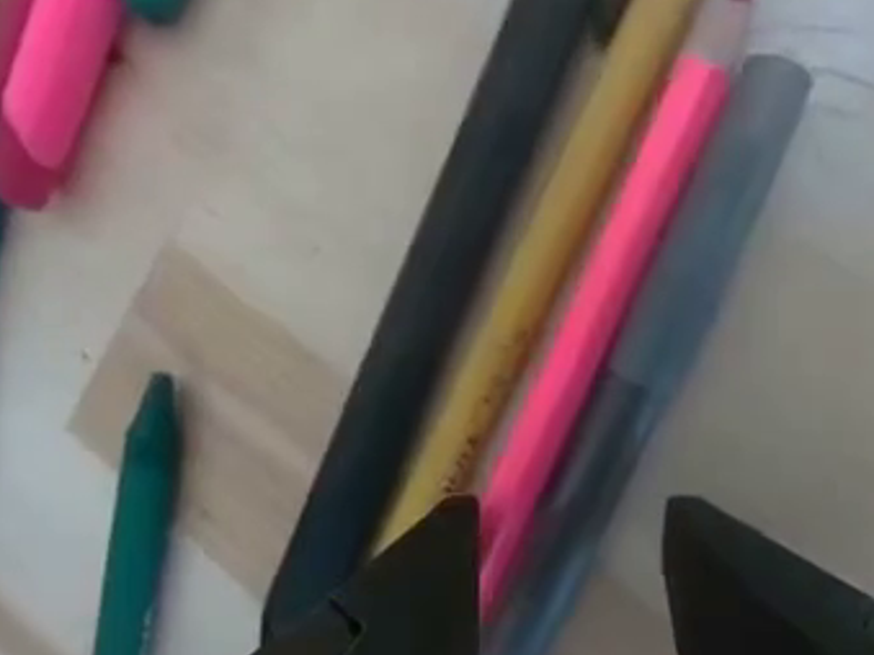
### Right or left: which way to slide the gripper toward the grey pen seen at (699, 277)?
right

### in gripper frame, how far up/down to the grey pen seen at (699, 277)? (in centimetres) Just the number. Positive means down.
-3.1

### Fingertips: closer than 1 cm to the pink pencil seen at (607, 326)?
No

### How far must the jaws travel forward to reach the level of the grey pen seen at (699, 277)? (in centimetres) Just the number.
1.0

